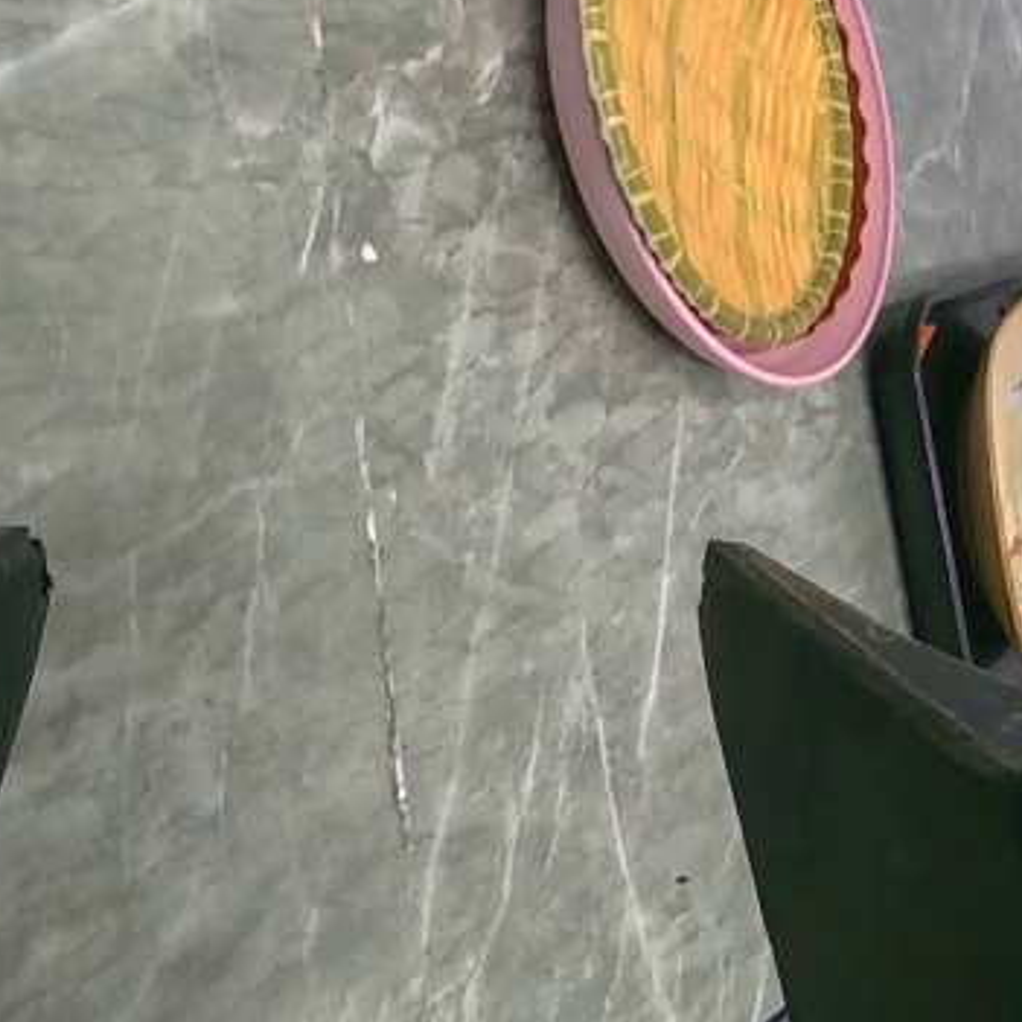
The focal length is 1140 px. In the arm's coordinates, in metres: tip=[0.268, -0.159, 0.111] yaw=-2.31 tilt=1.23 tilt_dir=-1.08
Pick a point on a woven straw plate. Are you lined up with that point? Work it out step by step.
Woven straw plate: pixel (720, 91)
Spot straight below the gripper: (29, 591)
Offset right in the image ~ 0.219 m
Offset up in the image ~ 0.180 m
Image right, in the arm's axes = (cos(yaw), sin(yaw)) = (cos(-2.31), sin(-2.31)) = (-0.674, -0.739)
Image up, in the arm's axes = (-sin(yaw), cos(yaw)) = (0.739, -0.674)
Move = offset right * image right + offset up * image up = 0.219 * (-0.674, -0.739) + 0.180 * (0.739, -0.674) = (-0.015, -0.283) m
Goal = tip + move = (0.268, -0.159) + (-0.015, -0.283) = (0.253, -0.442) m
Distance to move = sqrt((-0.015)**2 + (-0.283)**2) = 0.283 m
Lined up (within 0.02 m)? 0.283 >= 0.02, so no
